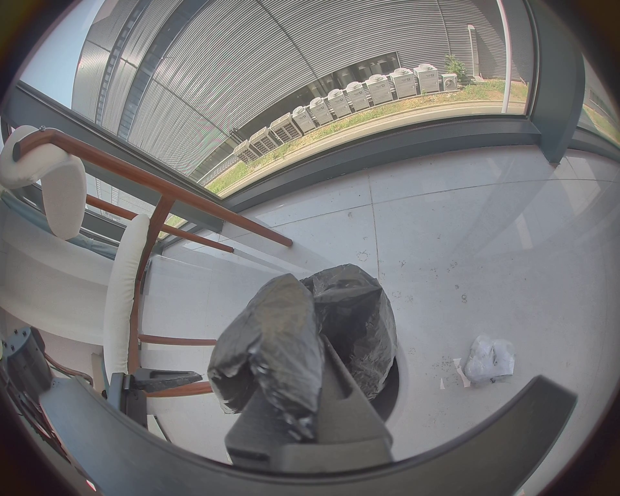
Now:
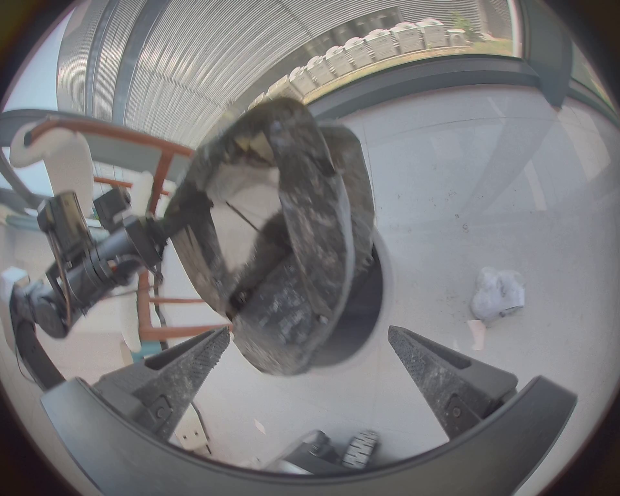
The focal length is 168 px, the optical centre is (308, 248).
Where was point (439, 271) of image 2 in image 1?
[437, 338]
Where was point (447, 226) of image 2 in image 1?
[447, 296]
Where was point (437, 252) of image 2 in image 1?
[436, 321]
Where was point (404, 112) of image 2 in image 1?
[411, 176]
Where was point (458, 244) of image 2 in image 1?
[456, 313]
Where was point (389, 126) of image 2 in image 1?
[395, 189]
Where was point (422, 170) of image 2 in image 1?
[426, 239]
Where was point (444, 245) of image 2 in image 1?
[443, 314]
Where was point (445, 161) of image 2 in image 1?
[448, 230]
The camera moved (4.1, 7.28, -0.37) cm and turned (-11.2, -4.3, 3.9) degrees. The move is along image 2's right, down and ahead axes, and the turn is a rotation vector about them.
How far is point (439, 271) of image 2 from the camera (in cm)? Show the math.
In image 1: (437, 338)
Lens distortion: too large to triangulate
Estimated depth ≈ 29.4 cm
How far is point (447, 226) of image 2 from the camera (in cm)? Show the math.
In image 1: (447, 296)
Lens distortion: too large to triangulate
Estimated depth ≈ 29.0 cm
